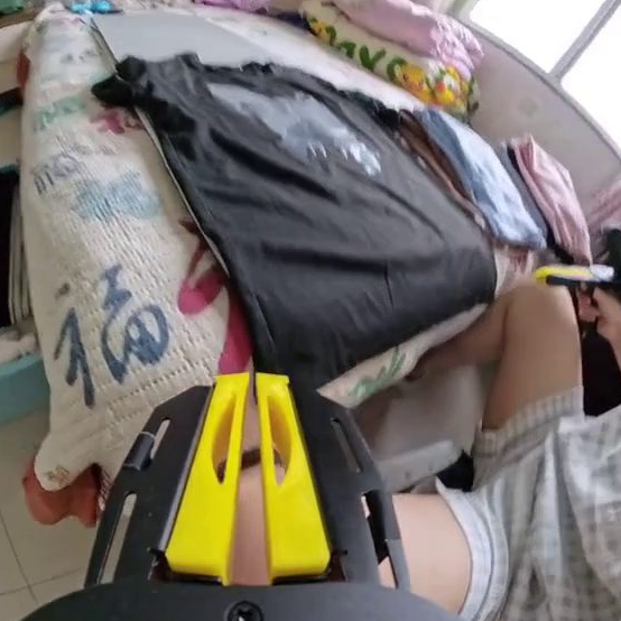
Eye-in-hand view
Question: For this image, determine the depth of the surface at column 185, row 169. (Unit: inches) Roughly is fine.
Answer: ~14 inches

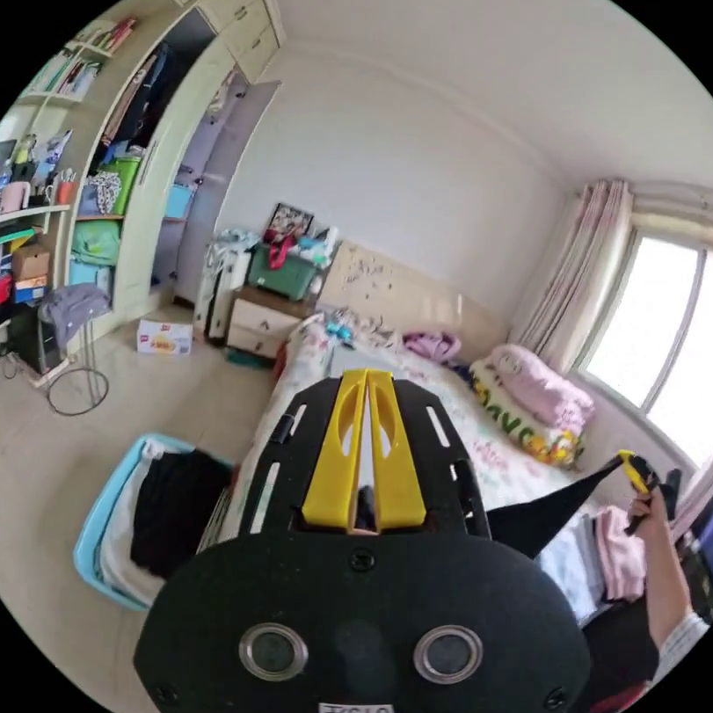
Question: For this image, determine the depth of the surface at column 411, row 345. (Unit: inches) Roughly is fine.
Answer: ~91 inches

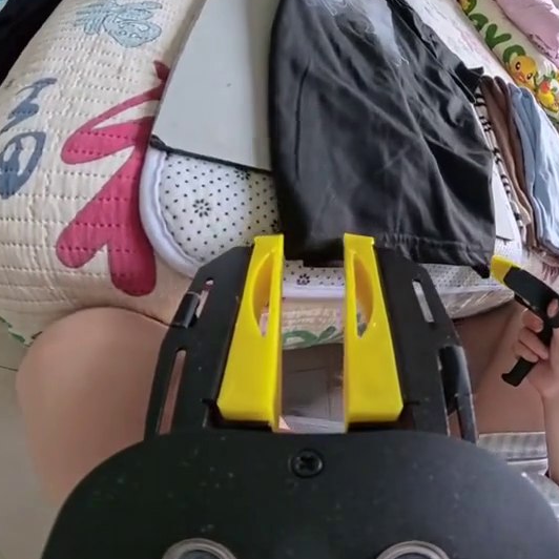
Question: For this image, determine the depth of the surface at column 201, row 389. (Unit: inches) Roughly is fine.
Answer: ~3 inches

